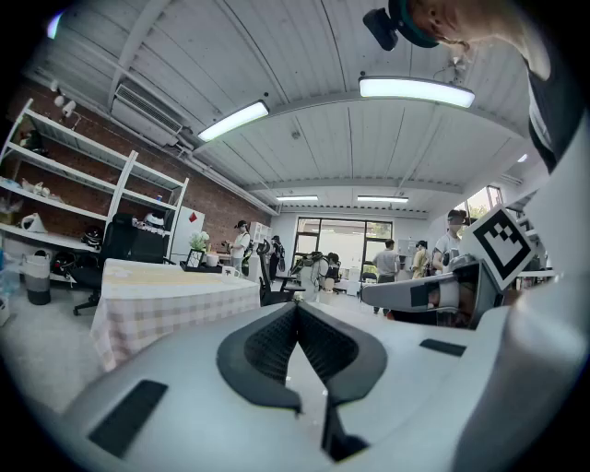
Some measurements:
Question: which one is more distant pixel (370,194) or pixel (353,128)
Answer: pixel (370,194)

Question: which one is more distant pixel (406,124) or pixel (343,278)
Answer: pixel (343,278)

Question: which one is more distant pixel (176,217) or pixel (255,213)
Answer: pixel (255,213)

